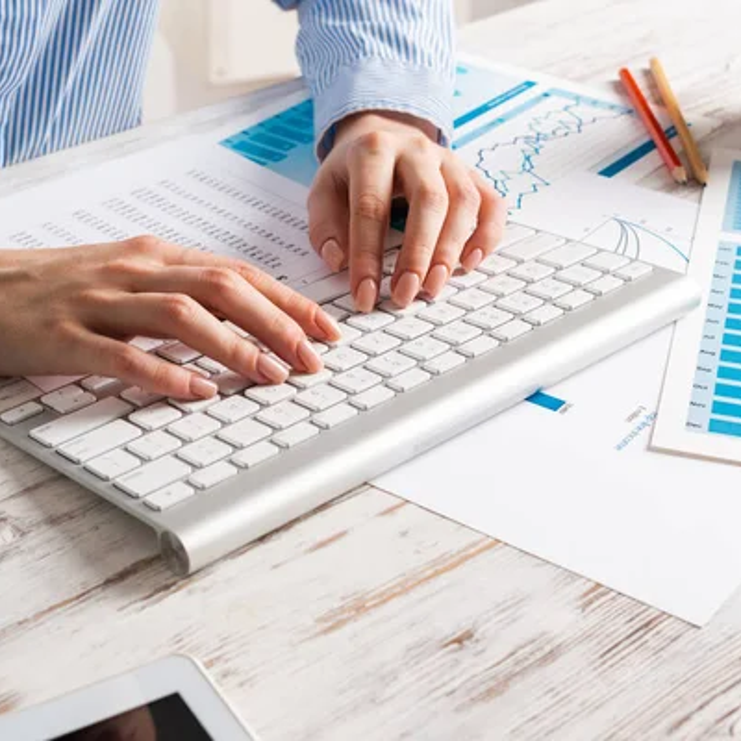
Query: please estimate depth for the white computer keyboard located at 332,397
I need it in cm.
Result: About 71.5 cm.
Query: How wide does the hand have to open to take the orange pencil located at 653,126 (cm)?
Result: About 0.7 cm.
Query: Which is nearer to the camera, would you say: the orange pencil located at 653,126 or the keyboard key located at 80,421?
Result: The keyboard key.
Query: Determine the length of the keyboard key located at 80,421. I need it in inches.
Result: About 1.5 in.
